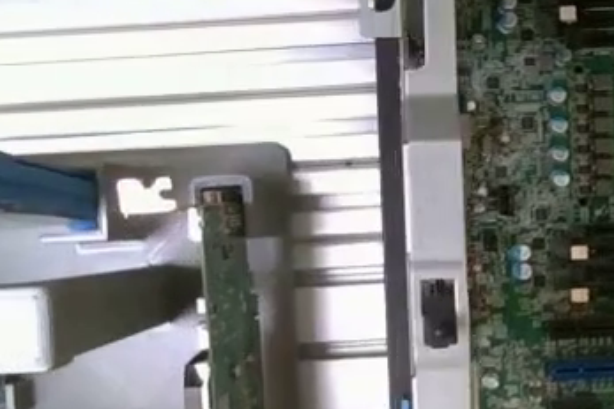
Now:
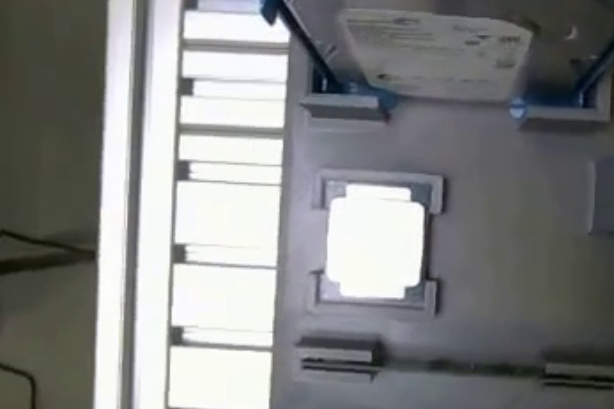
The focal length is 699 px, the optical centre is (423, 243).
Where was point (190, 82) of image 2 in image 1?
out of view
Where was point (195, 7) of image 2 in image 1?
out of view
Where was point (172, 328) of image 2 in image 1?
out of view
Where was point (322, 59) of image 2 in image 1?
out of view
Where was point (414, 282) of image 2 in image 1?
out of view
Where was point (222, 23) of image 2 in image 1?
out of view
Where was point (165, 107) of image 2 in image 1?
out of view
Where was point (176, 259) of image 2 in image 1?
out of view
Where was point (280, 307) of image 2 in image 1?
out of view
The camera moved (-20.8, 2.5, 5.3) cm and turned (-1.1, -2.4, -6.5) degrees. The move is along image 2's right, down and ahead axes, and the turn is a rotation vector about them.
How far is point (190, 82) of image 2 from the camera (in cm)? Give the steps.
In image 1: out of view, so can't triangulate
Depth by eye: about 33.4 cm
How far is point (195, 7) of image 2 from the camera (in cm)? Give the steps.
In image 1: out of view, so can't triangulate
Depth by eye: about 33.3 cm
